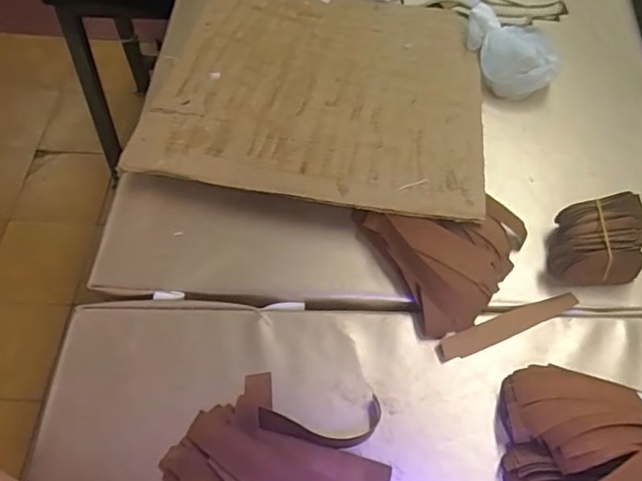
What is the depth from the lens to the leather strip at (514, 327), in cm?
42.7
